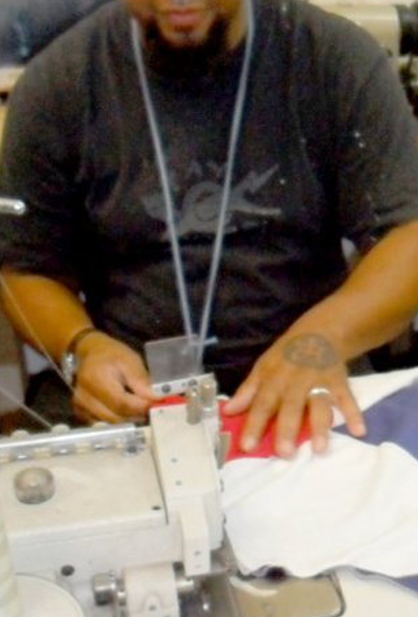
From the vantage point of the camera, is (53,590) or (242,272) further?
(242,272)

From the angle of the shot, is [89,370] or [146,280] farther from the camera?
[146,280]

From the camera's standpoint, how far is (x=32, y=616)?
74cm

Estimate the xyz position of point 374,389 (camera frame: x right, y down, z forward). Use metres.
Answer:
(0.17, 0.09, 1.06)

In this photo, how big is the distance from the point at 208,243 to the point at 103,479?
0.68 meters

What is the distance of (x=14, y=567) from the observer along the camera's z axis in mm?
791

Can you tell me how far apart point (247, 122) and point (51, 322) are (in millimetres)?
407

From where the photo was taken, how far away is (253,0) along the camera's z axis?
1.50 m

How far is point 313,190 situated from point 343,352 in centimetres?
28

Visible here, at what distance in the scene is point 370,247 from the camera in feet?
4.94

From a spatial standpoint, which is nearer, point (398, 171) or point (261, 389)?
point (261, 389)

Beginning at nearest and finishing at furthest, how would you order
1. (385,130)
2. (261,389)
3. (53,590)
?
(53,590) < (261,389) < (385,130)

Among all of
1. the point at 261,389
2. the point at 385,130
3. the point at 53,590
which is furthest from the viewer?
the point at 385,130

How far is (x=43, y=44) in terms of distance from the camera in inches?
89.3

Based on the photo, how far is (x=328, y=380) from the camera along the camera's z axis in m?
1.08

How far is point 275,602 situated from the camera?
2.77 feet

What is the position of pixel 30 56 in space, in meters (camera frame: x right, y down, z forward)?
(-0.41, -0.57, 2.31)

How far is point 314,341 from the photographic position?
1.19m

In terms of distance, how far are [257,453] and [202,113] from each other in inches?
25.4

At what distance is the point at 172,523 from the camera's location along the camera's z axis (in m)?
0.82

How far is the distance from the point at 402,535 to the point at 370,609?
0.26 feet

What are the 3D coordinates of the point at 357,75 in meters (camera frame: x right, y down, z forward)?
(0.22, -0.34, 1.47)

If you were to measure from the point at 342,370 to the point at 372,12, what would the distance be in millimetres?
1225
